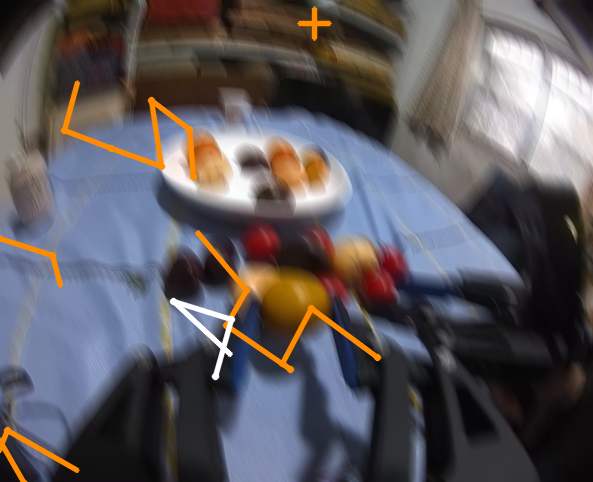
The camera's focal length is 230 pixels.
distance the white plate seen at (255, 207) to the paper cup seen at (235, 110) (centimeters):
41.6
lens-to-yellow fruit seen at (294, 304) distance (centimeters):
10.6
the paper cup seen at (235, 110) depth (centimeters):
47.0
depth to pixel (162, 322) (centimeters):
13.3
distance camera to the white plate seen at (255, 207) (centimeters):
19.3
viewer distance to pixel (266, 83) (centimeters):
114.5
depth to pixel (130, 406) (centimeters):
4.1
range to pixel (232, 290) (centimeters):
14.2
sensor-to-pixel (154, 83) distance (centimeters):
87.7
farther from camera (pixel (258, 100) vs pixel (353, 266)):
pixel (258, 100)
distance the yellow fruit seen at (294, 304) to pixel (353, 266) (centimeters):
8.6
